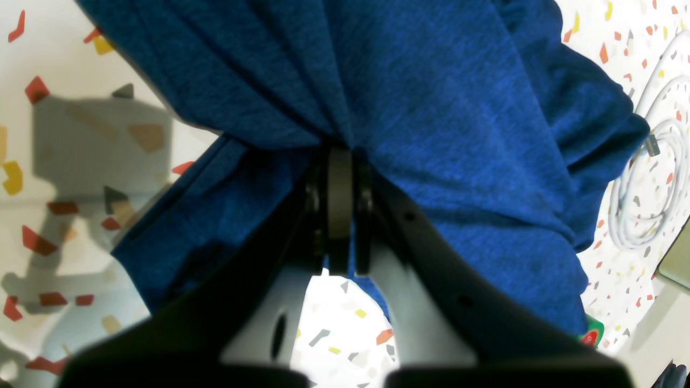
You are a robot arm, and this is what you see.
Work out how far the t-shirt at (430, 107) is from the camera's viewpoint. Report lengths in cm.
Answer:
~11.9 cm
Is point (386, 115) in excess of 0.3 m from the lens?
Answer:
no
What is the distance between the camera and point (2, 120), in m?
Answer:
~0.101 m
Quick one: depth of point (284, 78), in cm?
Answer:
~10.8 cm
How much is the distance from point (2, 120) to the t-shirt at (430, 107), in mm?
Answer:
~156 mm
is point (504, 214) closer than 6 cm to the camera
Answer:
no
